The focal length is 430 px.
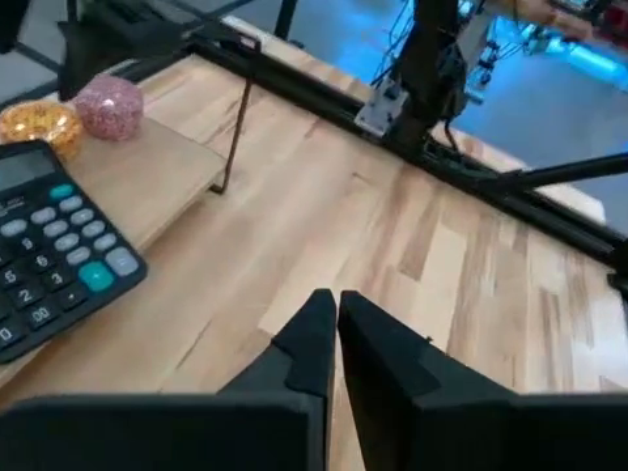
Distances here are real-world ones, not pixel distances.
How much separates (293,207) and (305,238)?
0.176 feet

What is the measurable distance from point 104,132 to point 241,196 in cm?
17.0

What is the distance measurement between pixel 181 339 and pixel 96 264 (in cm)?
10.5

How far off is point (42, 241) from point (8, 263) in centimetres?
2.6

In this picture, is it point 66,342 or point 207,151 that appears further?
point 207,151

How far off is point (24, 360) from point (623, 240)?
0.80 m

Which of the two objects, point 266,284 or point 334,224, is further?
point 334,224

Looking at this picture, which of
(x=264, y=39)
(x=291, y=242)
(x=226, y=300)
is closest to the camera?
(x=226, y=300)

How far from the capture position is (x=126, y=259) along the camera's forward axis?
321 millimetres

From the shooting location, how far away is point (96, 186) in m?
0.39

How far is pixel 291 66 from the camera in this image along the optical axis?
74.1 cm

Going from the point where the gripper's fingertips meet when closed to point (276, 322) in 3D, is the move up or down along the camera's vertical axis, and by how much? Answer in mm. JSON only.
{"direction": "down", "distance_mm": 66}

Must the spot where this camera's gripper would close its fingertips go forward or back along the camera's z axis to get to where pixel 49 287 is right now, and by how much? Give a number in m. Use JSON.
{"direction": "forward", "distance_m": 0.177}

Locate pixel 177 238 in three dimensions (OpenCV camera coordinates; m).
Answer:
(-0.146, 0.004, 0.447)

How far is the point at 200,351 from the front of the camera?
1.218ft

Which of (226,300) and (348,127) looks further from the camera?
(348,127)

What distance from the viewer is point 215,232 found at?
47.0cm

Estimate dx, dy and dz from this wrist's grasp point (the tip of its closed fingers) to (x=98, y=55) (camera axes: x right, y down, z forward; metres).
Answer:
(-0.154, -0.143, 0.174)

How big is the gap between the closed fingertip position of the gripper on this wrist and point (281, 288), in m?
0.34

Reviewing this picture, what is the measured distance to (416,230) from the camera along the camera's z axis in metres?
0.59

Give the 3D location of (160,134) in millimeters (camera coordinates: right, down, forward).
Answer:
(-166, -110, 453)

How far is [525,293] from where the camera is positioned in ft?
1.88

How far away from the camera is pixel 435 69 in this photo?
0.55 metres

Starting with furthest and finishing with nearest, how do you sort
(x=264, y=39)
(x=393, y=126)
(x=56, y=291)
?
(x=264, y=39)
(x=393, y=126)
(x=56, y=291)

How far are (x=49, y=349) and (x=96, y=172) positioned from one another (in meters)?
0.17

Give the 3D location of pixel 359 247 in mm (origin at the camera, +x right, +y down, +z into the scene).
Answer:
(55, 16, 529)

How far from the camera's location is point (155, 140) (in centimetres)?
44.4
